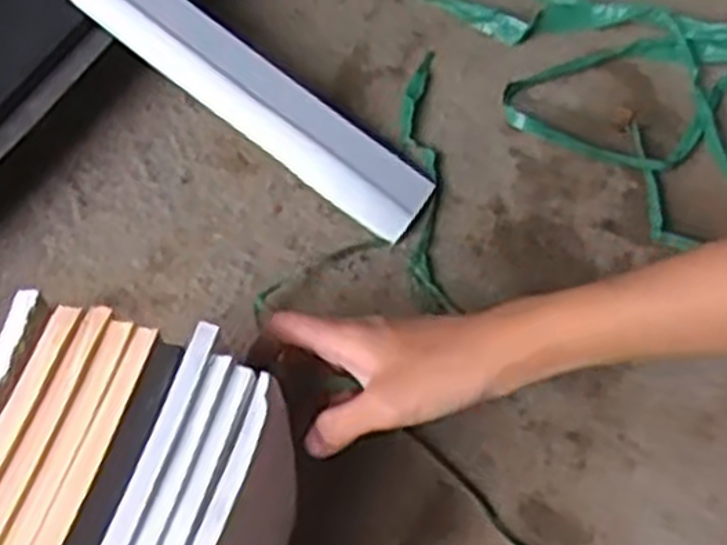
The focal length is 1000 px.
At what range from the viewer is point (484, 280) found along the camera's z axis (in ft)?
2.224

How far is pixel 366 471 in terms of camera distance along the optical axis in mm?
583

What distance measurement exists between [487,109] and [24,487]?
0.482 metres

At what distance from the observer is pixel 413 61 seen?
2.599ft

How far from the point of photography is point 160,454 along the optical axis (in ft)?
1.384

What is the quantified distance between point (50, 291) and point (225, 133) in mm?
171

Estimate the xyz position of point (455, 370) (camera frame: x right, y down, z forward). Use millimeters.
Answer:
(39, 42, 435)

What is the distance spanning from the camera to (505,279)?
2.242 feet

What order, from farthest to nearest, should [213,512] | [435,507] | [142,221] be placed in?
[142,221] > [435,507] > [213,512]

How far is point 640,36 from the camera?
0.821 metres

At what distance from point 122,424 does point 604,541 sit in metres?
0.301

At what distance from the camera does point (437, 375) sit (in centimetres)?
43.6

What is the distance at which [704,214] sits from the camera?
0.735 m

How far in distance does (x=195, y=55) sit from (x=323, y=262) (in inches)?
6.54

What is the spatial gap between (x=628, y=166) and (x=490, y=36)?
0.498 ft

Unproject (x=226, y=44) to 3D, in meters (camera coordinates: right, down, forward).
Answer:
(-0.094, -0.157, 0.677)

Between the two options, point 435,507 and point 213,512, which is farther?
point 435,507

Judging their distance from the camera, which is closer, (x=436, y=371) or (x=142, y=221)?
(x=436, y=371)

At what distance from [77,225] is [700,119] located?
46.3 centimetres

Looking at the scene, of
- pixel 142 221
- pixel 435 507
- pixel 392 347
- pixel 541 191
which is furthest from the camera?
pixel 541 191

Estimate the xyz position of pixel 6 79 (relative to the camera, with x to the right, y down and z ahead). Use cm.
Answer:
(-23.9, -12.9, 64.4)

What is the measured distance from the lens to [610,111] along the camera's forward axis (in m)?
0.784

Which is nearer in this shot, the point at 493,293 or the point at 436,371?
the point at 436,371
